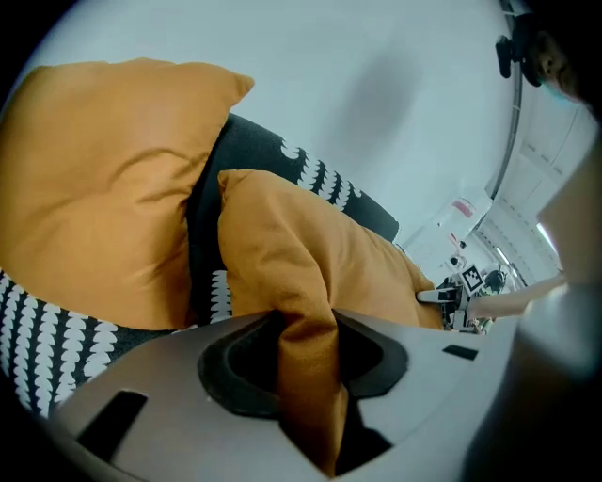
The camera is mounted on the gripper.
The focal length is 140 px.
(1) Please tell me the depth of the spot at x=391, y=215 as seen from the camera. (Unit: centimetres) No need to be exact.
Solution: 67 centimetres.
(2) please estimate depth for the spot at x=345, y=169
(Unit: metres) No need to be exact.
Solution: 0.41 metres.
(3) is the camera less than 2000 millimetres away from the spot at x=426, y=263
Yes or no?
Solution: Yes.
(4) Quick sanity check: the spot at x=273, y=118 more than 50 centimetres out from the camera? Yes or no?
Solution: No.
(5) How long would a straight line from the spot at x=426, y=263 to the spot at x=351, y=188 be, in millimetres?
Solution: 948 millimetres.
